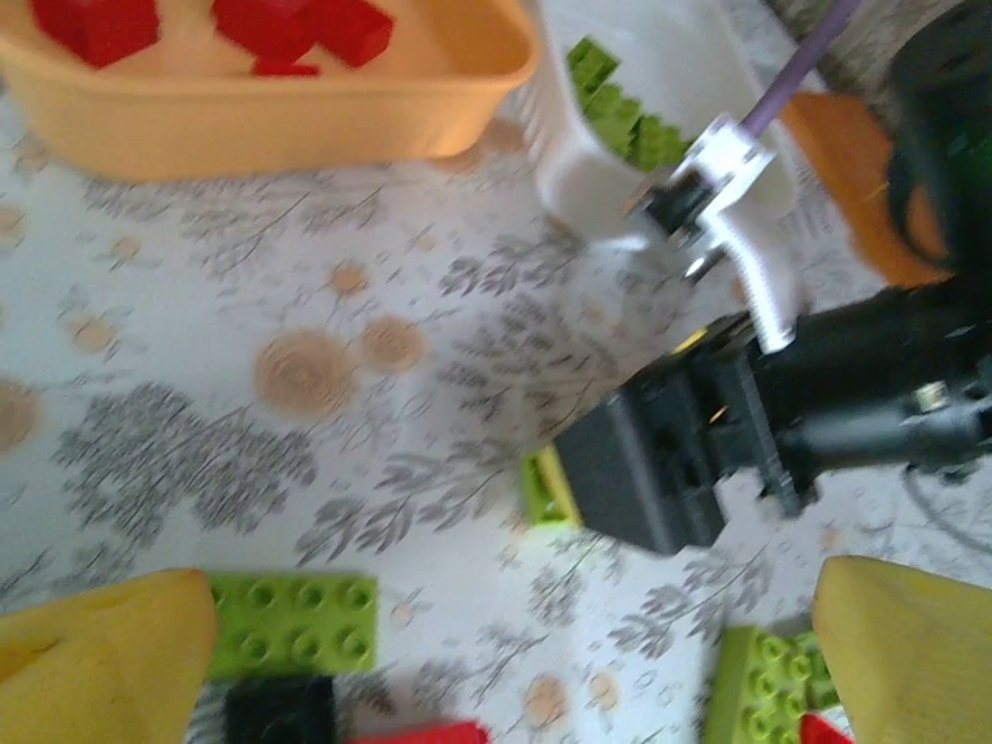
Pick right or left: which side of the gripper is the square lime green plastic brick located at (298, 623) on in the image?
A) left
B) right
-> A)
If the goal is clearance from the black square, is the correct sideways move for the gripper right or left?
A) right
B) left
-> A)
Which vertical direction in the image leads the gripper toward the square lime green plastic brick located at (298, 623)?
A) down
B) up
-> A)
